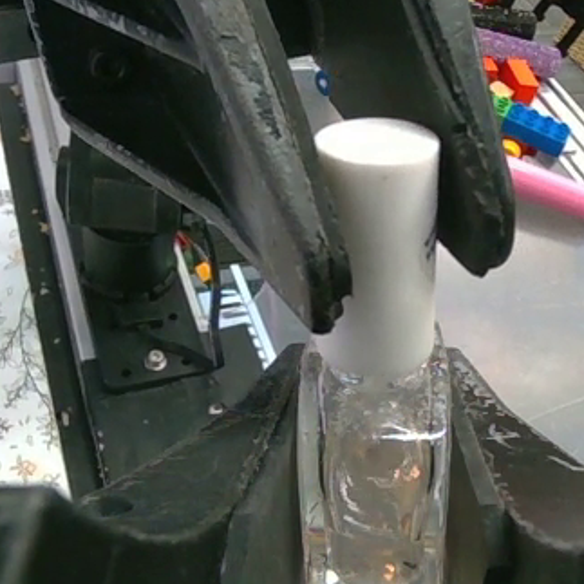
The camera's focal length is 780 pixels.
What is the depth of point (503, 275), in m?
0.68
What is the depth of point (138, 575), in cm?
4.5
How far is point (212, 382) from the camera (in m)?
0.53
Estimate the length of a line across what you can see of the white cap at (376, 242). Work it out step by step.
Actual size: about 3.4 cm
Edges: (376, 120), (376, 378)
Apparent size = 378 - 120 = 258 px
